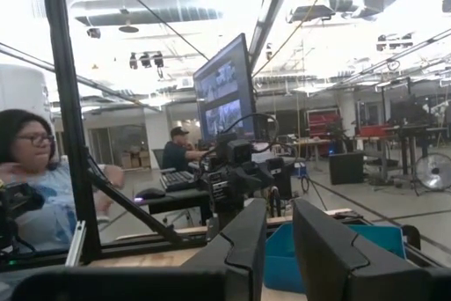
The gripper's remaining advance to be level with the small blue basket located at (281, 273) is thirty-one centimetres.
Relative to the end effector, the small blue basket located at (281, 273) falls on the right.
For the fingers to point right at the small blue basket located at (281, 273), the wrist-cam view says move down.
